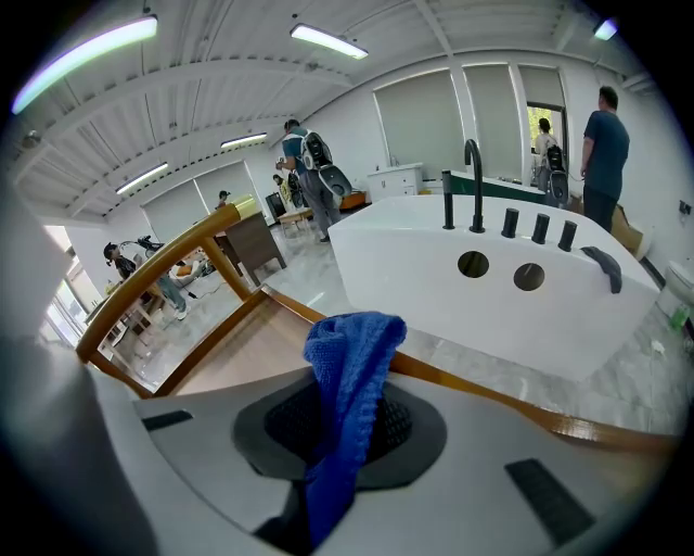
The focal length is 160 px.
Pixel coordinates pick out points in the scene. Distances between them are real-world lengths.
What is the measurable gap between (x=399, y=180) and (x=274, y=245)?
247.7 centimetres

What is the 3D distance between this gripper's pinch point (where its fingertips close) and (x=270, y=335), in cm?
10.0

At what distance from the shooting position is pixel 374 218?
0.79 m

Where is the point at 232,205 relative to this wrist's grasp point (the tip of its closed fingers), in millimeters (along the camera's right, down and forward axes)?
(-143, -163, 78)

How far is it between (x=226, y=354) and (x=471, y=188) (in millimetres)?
2372

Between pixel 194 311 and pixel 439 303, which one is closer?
pixel 439 303

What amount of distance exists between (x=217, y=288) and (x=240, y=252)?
124.3 cm

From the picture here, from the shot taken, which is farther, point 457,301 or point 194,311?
point 194,311

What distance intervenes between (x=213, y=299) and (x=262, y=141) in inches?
195.58

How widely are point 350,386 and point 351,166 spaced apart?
433.6cm

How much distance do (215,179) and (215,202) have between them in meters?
0.64

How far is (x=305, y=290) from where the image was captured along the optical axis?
1.52m

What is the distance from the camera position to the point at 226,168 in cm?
345.4

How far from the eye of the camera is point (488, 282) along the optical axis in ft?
1.56

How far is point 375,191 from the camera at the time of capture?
3.04 m

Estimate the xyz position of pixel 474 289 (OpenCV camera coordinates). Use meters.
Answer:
(0.497, 0.009, 0.527)

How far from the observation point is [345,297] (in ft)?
4.23

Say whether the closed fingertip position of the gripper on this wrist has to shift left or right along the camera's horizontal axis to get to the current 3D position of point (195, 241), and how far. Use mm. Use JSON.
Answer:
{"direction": "left", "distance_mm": 179}

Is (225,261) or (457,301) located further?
(457,301)

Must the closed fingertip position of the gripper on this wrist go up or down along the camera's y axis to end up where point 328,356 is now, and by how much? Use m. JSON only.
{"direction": "up", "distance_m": 0.018}

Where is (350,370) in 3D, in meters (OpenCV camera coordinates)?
(0.004, 0.039, 0.073)

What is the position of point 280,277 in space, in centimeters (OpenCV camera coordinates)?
(-74.6, -11.4, 187.7)

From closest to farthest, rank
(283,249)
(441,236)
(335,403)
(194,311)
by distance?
(335,403)
(441,236)
(194,311)
(283,249)

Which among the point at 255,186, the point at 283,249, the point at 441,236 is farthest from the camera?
the point at 255,186

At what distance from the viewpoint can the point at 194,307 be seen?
1.96 metres

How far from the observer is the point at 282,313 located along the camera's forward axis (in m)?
0.20

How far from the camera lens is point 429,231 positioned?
53.5 centimetres
